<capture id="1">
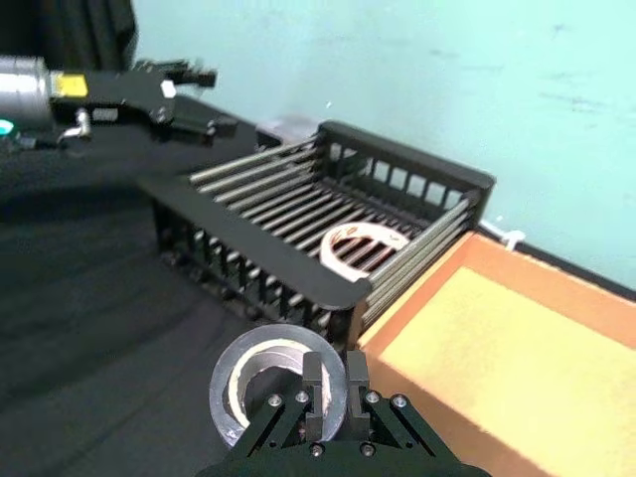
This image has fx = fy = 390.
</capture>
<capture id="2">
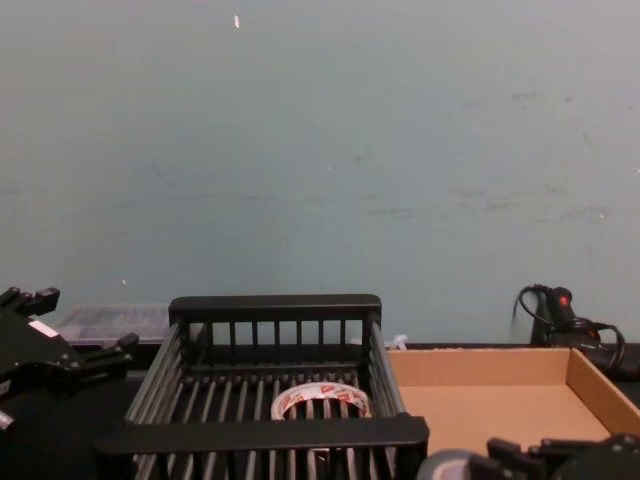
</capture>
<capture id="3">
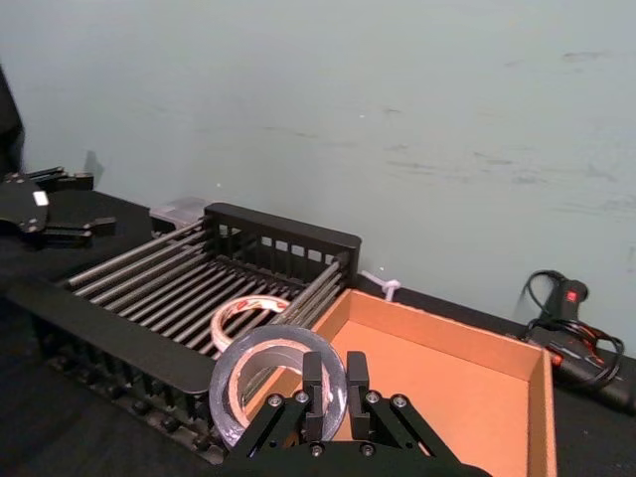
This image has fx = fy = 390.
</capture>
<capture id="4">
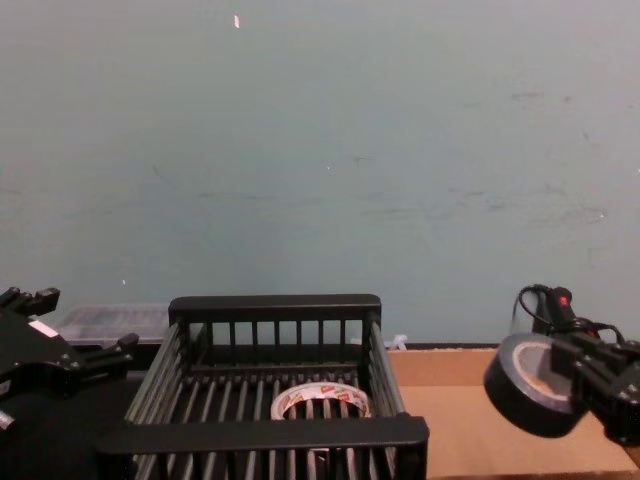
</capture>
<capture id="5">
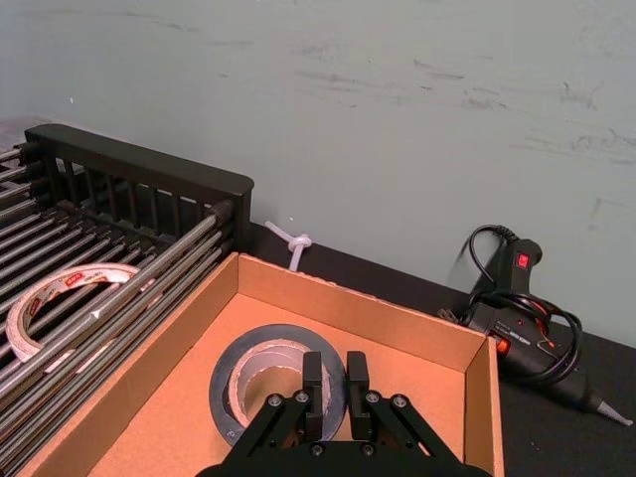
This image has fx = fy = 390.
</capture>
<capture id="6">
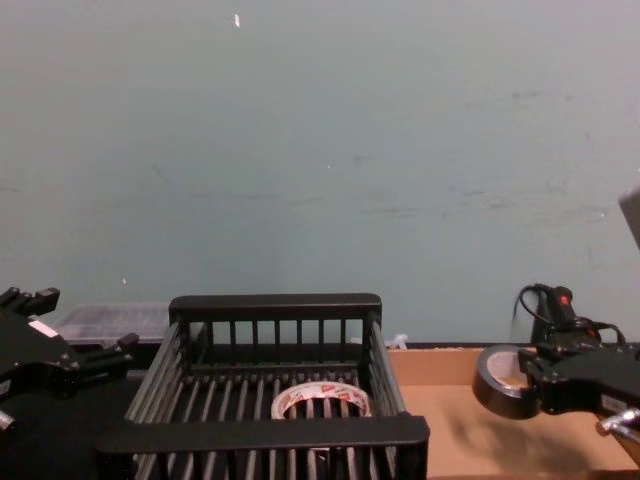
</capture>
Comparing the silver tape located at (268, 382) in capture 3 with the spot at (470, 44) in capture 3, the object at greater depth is the spot at (470, 44) in capture 3.
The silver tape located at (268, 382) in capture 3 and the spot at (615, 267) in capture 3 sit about thirty-six centimetres from each other.
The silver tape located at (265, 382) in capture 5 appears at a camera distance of twenty-six centimetres.
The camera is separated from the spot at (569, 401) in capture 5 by twenty-six centimetres.
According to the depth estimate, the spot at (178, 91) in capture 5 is thirty-nine centimetres from the camera.
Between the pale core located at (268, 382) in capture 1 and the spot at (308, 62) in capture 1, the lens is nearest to the pale core located at (268, 382) in capture 1.
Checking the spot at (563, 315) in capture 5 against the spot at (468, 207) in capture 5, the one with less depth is the spot at (563, 315) in capture 5.
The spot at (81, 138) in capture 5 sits thirty-four centimetres from the camera.
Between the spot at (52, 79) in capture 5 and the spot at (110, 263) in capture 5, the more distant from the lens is the spot at (52, 79) in capture 5.
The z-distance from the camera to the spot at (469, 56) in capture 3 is thirty-nine centimetres.
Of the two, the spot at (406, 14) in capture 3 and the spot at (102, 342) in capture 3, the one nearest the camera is the spot at (102, 342) in capture 3.
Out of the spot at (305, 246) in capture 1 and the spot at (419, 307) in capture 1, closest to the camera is the spot at (419, 307) in capture 1.
